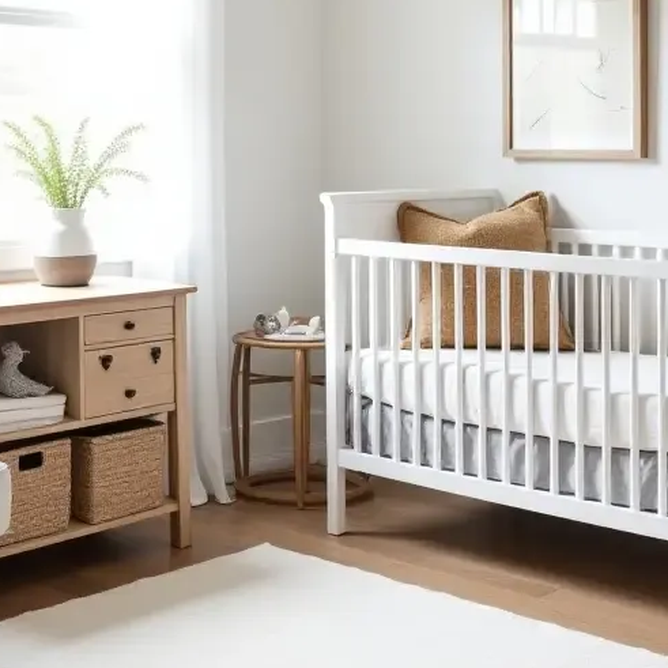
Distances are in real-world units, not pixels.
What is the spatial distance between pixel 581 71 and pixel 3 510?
6.75 ft

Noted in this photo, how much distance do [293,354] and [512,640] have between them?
1.60 metres

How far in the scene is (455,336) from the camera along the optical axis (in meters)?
3.60

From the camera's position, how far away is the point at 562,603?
3.14m

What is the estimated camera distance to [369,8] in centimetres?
436

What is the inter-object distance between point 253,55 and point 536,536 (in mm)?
1734

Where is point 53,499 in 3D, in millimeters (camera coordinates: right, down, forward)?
(-677, 398, 3325)

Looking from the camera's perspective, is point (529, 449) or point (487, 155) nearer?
point (529, 449)

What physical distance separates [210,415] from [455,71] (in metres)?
1.28

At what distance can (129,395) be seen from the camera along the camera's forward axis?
3.48 m

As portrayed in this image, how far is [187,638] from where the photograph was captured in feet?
9.49

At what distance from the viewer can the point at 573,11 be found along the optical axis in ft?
12.4

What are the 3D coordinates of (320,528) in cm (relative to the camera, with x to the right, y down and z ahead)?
(-4, 53, 380)

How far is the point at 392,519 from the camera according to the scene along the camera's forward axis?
12.8 feet

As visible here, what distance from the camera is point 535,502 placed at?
324 cm

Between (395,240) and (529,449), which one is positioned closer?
(529,449)

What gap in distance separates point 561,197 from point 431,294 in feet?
1.87

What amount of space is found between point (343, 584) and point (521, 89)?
1.57 meters

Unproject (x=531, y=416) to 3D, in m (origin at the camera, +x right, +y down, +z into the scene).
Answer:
(0.46, 0.19, 3.21)

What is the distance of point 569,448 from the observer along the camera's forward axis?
10.6 feet

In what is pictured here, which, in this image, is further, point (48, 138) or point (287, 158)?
point (287, 158)
